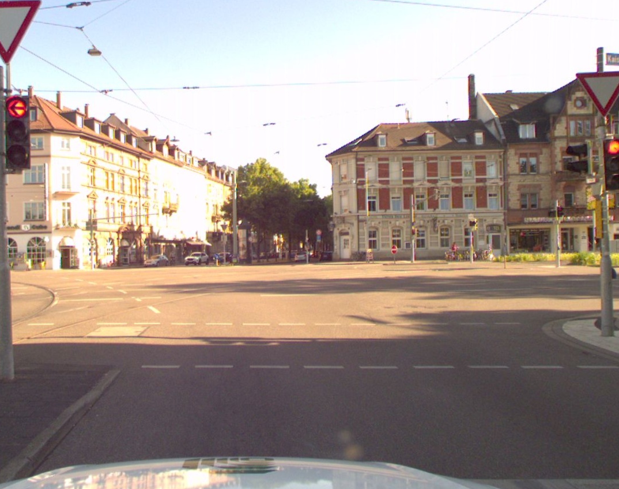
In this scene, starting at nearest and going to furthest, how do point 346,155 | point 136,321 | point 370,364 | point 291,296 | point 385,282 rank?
point 370,364 < point 136,321 < point 291,296 < point 385,282 < point 346,155

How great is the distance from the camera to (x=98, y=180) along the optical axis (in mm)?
60496

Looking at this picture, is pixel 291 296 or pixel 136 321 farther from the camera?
pixel 291 296

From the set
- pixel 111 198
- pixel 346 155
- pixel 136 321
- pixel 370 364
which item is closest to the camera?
pixel 370 364

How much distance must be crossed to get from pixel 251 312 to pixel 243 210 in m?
56.5

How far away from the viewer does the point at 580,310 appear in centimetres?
1353

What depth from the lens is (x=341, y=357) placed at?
7.71m

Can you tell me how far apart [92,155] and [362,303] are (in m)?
52.5

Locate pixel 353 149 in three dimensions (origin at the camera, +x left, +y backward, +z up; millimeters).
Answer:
(-4017, -58358, 9521)

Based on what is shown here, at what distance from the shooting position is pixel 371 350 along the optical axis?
8313mm

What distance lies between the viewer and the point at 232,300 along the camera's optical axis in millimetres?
14970

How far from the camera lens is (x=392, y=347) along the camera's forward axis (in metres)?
8.51

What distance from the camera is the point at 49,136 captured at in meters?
54.4

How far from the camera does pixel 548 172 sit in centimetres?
6184

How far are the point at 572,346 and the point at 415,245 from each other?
5114cm

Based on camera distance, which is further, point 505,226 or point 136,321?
point 505,226

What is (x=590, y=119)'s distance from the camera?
64795 mm

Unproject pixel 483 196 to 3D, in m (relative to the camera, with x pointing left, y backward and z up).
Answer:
(-17.16, -60.97, 4.88)

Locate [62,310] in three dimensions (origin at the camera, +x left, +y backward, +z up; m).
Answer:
(5.95, -12.64, -1.57)

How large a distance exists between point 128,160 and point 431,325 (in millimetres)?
64084

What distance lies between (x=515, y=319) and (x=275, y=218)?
5800cm

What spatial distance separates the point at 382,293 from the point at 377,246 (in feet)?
139

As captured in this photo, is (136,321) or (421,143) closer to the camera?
(136,321)
